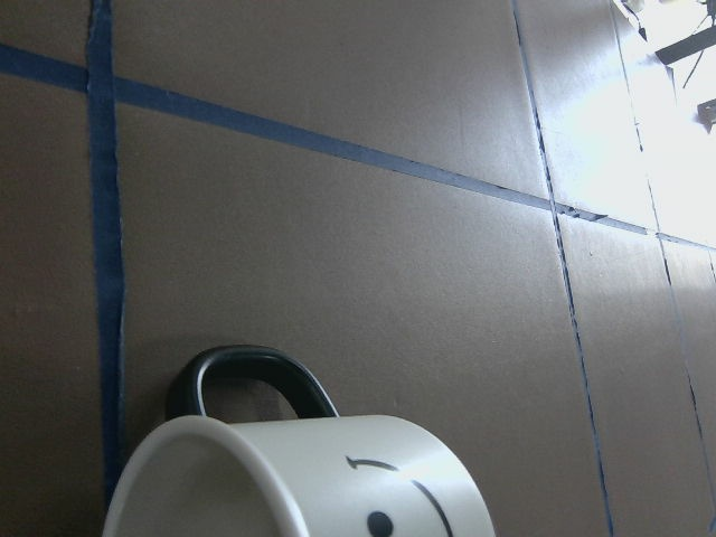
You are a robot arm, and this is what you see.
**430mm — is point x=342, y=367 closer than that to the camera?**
Yep

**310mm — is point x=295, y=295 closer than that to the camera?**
Yep

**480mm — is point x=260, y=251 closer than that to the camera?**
Yep

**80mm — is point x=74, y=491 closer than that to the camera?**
Nope

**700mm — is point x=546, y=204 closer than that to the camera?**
Yep

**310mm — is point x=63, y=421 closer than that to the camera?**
Yep

